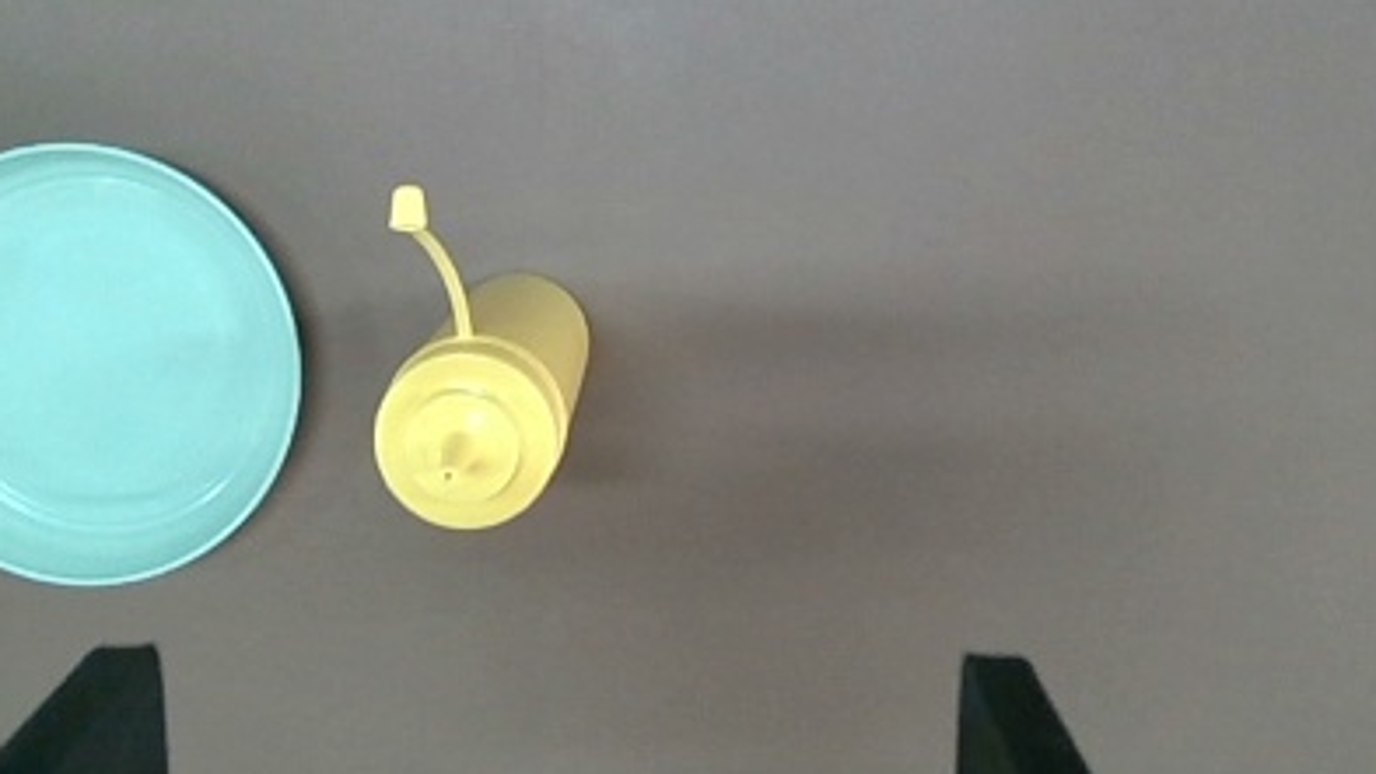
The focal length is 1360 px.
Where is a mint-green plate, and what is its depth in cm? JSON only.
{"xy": [75, 337], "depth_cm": 60.7}
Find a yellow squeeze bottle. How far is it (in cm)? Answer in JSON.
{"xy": [470, 425], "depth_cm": 43.6}
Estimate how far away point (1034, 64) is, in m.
0.598
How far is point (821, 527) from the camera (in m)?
0.620
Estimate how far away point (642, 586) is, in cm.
62.4
